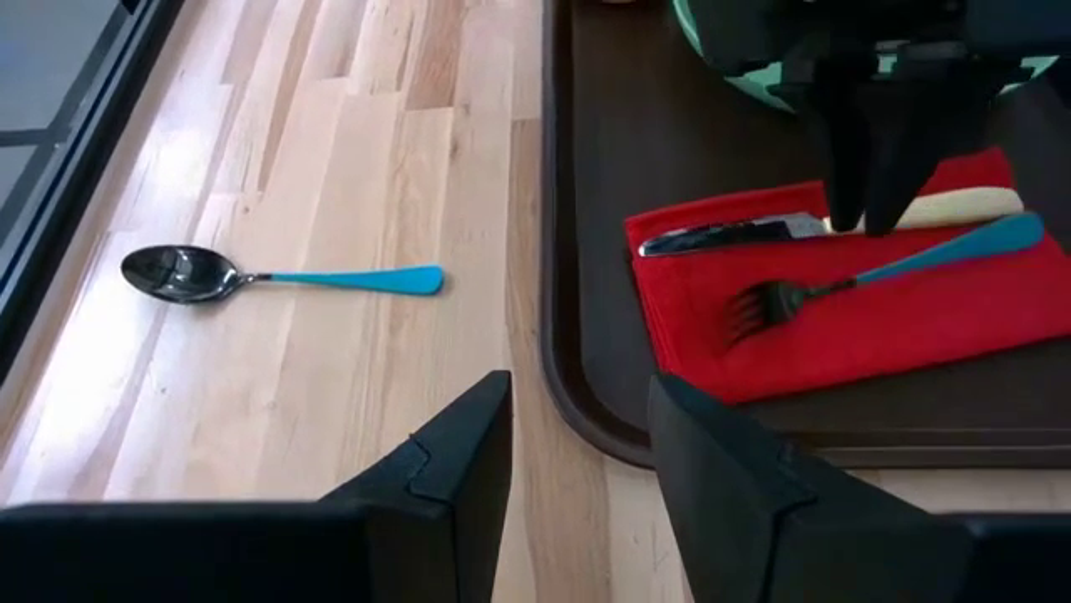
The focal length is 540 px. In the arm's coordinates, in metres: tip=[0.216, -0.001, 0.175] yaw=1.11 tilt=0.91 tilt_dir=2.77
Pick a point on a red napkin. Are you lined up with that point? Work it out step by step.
Red napkin: pixel (871, 310)
Where the gripper would land, going straight down: (606, 538)
Gap right in the picture: about 0.148 m
Gap up in the picture: about 0.107 m
Picture right, in the arm's axes = (cos(yaw), sin(yaw)) = (cos(1.11), sin(1.11)) = (0.445, 0.896)
Picture up, in the arm's axes = (-sin(yaw), cos(yaw)) = (-0.896, 0.445)
Move = gap right * picture right + gap up * picture up = 0.148 * (0.445, 0.896) + 0.107 * (-0.896, 0.445) = (-0.030, 0.180) m
Goal = tip + move = (0.216, -0.001) + (-0.030, 0.180) = (0.186, 0.179) m
Distance to move = sqrt((-0.030)^2 + 0.180^2) = 0.182 m
Lined up (within 0.02 m)? 0.182 >= 0.02, so no
